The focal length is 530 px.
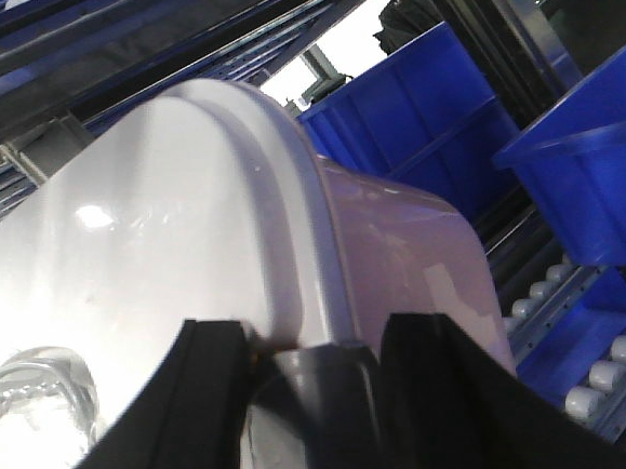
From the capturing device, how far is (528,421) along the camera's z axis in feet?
0.245

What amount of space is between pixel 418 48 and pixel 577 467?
2.783 ft

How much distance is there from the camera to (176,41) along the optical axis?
1.519 ft

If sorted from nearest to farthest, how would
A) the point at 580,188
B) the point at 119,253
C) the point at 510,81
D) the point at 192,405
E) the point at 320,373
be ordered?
the point at 192,405 → the point at 320,373 → the point at 119,253 → the point at 580,188 → the point at 510,81

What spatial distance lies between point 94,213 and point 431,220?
0.114m

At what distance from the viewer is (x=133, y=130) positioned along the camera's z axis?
159mm

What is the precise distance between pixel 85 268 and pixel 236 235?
6.4 cm

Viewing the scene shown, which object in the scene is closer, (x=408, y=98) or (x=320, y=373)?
(x=320, y=373)

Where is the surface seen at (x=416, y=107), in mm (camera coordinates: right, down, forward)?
(164, -202, 846)

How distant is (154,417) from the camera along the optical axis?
80 millimetres

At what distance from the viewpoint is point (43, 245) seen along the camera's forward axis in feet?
0.586

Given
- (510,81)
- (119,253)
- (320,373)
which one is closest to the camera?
(320,373)

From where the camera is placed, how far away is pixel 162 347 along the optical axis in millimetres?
141

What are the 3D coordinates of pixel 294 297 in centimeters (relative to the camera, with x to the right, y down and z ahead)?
(-0.4, 1.4, 11.6)

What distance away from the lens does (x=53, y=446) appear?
0.160m

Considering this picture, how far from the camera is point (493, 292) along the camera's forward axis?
0.222m

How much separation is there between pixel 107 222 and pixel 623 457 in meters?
0.142

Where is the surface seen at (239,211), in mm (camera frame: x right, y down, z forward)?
(-17, -6, 127)

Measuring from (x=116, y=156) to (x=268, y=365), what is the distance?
0.091m

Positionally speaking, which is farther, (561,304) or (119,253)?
(561,304)

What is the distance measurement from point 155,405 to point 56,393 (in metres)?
0.091

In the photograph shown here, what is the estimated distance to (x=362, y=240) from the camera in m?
0.140
